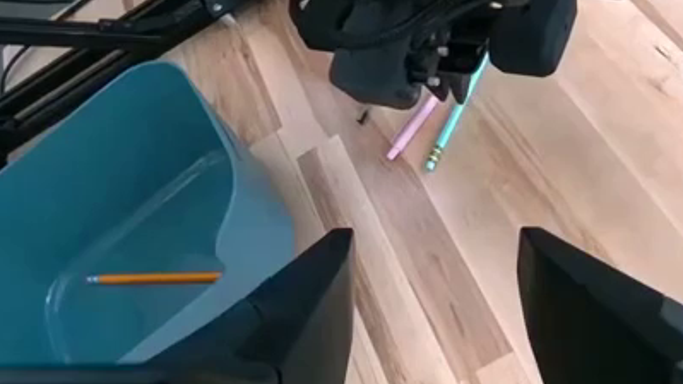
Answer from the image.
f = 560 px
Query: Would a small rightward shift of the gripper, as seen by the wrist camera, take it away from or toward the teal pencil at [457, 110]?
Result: Toward.
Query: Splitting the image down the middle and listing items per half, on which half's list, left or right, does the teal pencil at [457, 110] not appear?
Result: Left.
